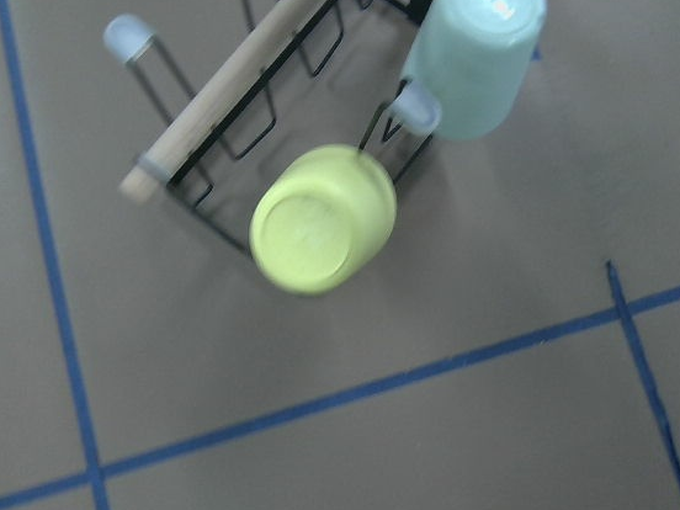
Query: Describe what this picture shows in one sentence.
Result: A slightly blurry view of a dark wire rack with a pale rod along it, holding a yellow-green cup and a light blue cup upside down, on a grey surface.
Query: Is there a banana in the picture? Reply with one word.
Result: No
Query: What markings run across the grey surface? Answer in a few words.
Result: Straight blue lines
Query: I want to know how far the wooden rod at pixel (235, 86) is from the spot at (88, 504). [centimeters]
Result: 31.7
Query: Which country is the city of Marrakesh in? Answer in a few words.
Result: Morocco
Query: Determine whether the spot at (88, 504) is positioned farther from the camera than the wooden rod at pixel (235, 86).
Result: yes
